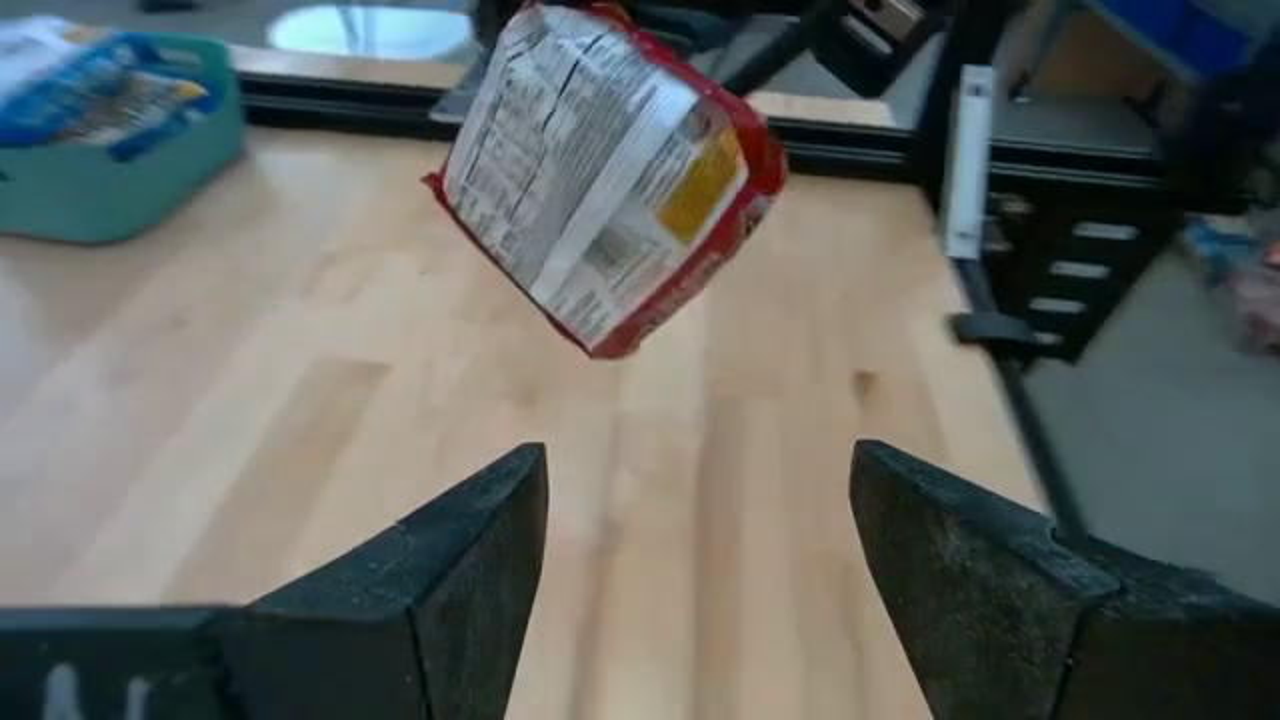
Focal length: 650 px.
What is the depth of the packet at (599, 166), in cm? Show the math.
True span ~ 9.3 cm
Endpoints: (514, 281), (679, 60)
Span in the image = sqrt((679 - 514)**2 + (281 - 60)**2) = 276 px
Distance = focal length * true span / span in the image = 650 * 9.3 / 276 = 21.9 cm
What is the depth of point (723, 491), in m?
0.34
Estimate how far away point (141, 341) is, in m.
0.39
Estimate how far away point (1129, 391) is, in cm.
158.5
